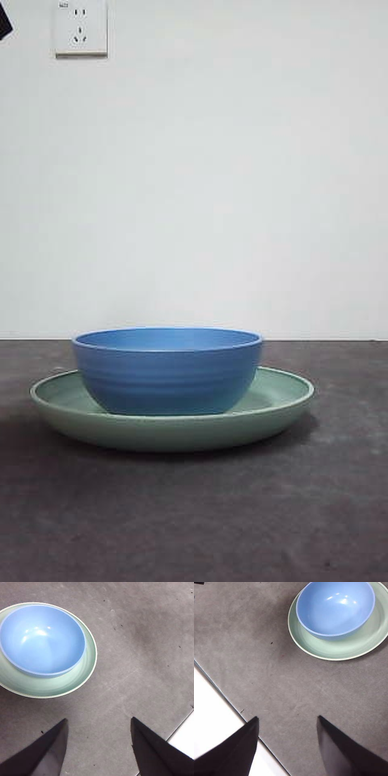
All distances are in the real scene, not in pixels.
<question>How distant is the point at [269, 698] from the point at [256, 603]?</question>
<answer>About 244 mm.</answer>
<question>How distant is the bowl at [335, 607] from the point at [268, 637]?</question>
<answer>About 155 mm.</answer>
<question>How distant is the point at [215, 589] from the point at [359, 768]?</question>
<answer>About 559 mm.</answer>
